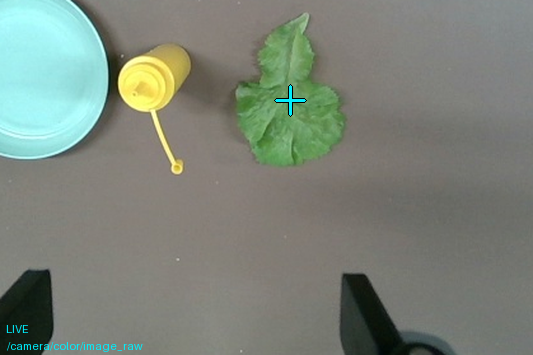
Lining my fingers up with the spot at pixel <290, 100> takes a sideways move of 3 inches to the right.
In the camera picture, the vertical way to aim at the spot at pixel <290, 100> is up.
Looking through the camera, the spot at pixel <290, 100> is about 21 inches away.
